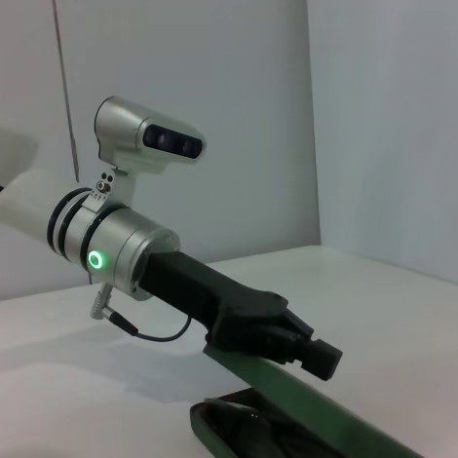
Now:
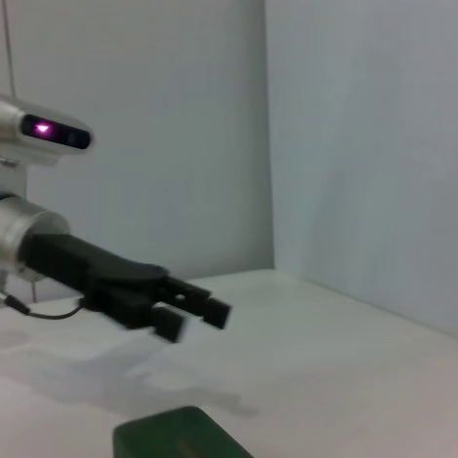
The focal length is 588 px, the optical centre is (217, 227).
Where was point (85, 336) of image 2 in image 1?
[144, 313]
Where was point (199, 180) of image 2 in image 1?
[244, 160]
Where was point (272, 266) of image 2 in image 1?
[319, 243]
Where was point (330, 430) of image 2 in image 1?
[395, 390]
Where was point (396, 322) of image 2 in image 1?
[450, 290]
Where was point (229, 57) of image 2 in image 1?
[269, 37]
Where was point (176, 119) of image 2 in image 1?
[220, 100]
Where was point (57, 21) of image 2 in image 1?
[103, 10]
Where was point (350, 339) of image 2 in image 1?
[405, 307]
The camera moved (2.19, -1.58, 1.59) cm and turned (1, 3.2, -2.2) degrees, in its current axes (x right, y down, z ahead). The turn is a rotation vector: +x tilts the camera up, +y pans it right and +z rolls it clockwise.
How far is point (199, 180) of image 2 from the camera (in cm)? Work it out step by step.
In image 1: (244, 160)
Lens distortion: small
Without the rotation = (244, 160) rotated by (-1, -3.2, 2.2) degrees = (213, 171)
Shift in x = 213 - 199 = 14 px
Pixels from centre = 213 - 217 = -4 px
Depth = (focal length · move right - pixels from centre · move ahead) / shift = (588 · 2.19 - (-4) · 1.59) / 14 = (1287.72 - (-6.36)) / 14 = 1294.08 / 14 = 92.4 cm
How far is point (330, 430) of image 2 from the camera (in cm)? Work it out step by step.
In image 1: (395, 390)
Lens distortion: small
Without the rotation = (395, 390) rotated by (-1, -3.2, 2.2) degrees = (354, 405)
Shift in y = 405 - 430 = -25 px
Pixels from centre = 405 - 227 = 178 px
Depth = (focal length · move down - pixels from centre · move ahead) / shift = (588 · (-1.58) - 178 · 1.59) / (-25) = (-929.04 - 283.02) / (-25) = -1212.06 / (-25) = 48.5 cm
